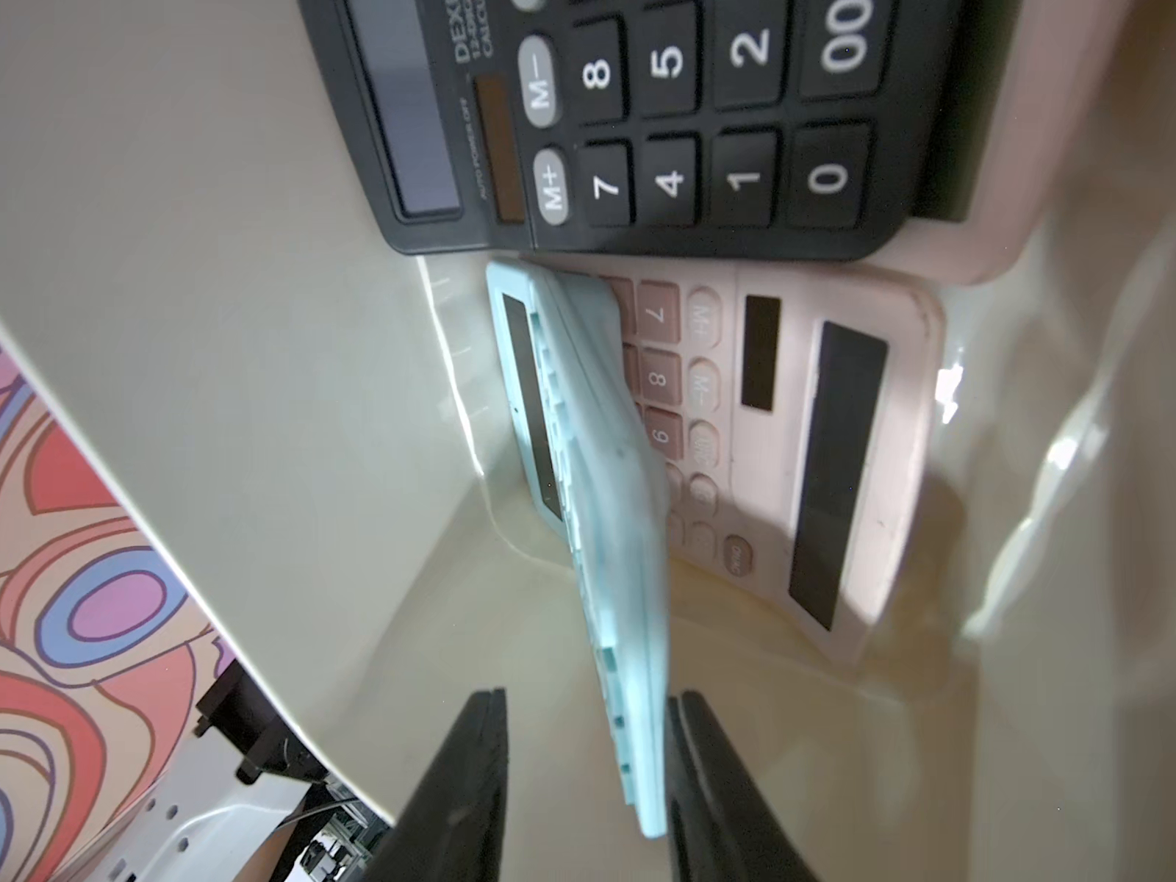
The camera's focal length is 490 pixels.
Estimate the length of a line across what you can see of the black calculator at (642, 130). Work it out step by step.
Actual span ~ 14.6 cm
Edges: (341, 130), (930, 130)
Span in pixels = 930 - 341 = 589 px
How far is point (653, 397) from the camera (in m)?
0.176
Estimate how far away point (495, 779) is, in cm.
8.5
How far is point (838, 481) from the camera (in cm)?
14.2
